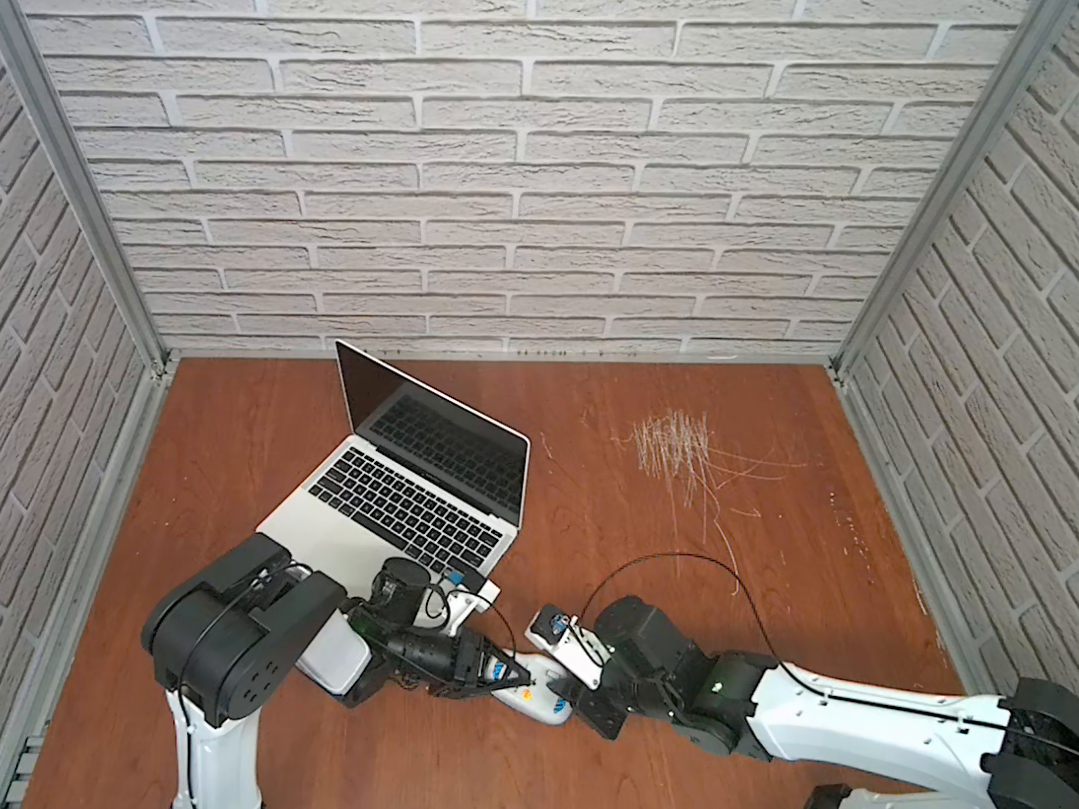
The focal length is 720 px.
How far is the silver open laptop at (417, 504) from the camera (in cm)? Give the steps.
Real span ≈ 30.9 cm
Edges: (325, 458), (509, 550)
Span in the image = √((509 - 325)² + (550 - 458)²) = 206 px
Distance from the camera = focal length × real span / span in the image = 720 × 30.9 / 206 = 108.0 cm
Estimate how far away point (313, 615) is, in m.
0.546
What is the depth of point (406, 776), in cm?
81.9
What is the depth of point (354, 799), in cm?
80.5
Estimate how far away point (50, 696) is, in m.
0.893
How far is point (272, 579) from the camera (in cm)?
60.1
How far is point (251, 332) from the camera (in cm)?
123.7
